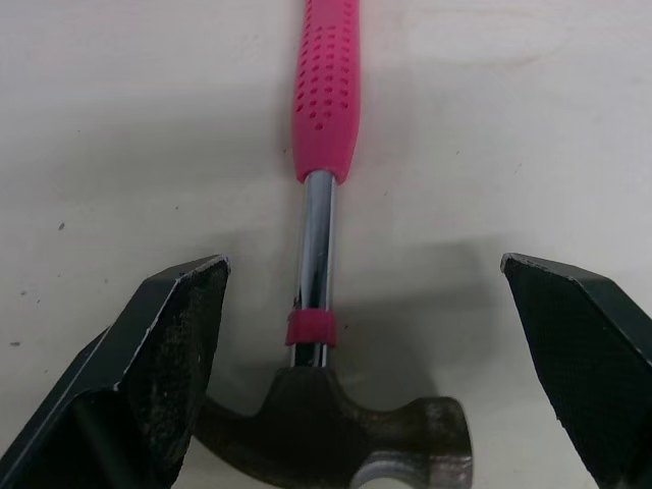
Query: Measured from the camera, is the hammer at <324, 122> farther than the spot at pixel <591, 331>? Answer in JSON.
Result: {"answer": true}
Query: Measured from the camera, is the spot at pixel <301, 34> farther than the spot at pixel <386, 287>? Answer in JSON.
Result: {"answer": true}
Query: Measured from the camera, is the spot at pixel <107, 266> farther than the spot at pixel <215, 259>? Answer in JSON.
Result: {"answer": true}
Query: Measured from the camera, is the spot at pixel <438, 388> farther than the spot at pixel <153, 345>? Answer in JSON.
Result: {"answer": true}
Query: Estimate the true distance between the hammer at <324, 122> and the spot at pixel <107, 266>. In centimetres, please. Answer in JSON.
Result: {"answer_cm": 7.5}
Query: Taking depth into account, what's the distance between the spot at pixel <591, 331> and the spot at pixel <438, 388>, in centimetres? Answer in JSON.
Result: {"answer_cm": 4.1}
